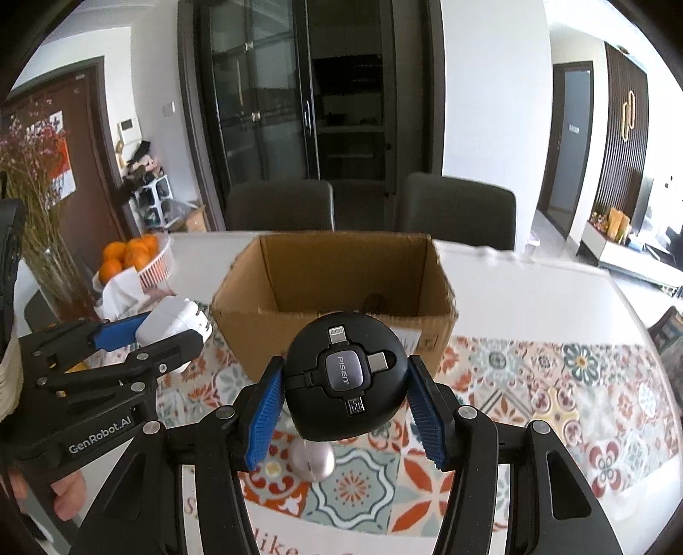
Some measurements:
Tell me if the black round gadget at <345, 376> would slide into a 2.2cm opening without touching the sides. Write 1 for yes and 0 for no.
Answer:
0
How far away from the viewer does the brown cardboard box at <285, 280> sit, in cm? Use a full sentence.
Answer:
The depth of the brown cardboard box at <285, 280> is 38.3cm.
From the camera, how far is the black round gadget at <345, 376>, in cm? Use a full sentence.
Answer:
In camera coordinates, the black round gadget at <345, 376> has a depth of 9.7cm.
